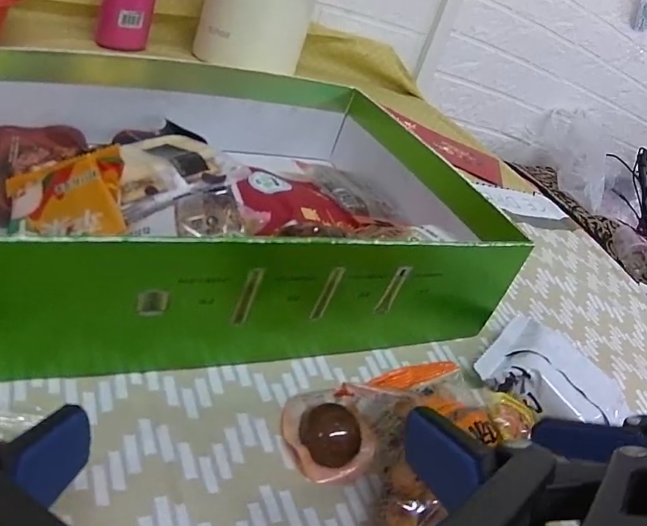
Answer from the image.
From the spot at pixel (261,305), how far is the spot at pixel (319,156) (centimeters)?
25.1 cm
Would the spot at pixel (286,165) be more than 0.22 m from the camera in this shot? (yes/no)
yes
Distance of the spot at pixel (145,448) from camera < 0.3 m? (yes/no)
yes
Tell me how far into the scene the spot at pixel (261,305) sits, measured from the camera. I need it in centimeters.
21.8 cm
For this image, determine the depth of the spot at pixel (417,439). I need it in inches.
5.3 in
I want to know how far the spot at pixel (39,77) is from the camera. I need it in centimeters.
30.1 cm
